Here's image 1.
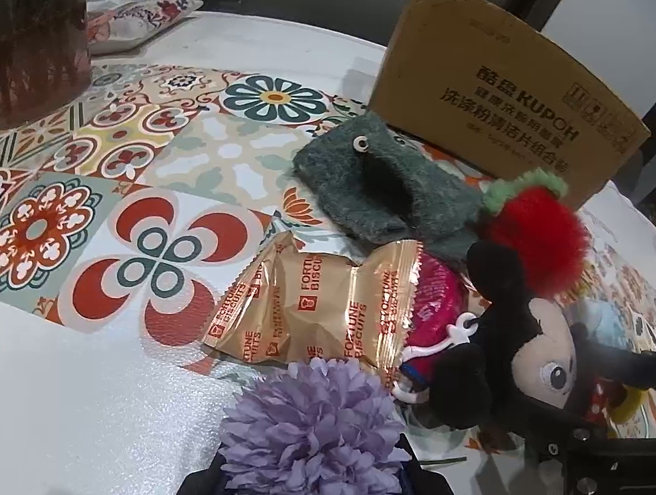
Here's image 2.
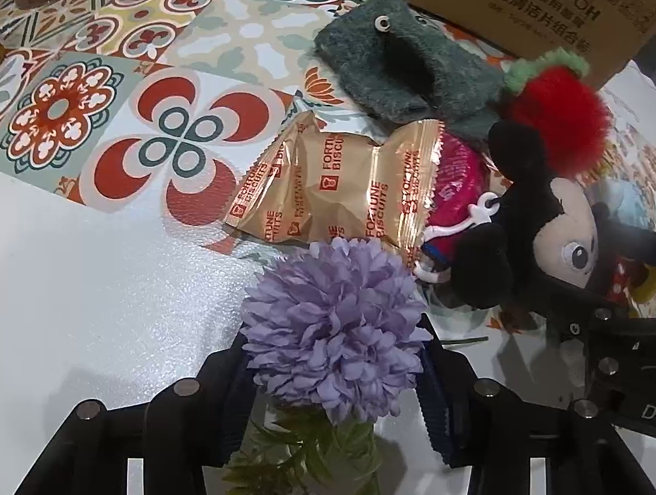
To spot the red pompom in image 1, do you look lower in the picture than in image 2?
yes
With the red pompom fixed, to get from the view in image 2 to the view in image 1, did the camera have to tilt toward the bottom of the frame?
no
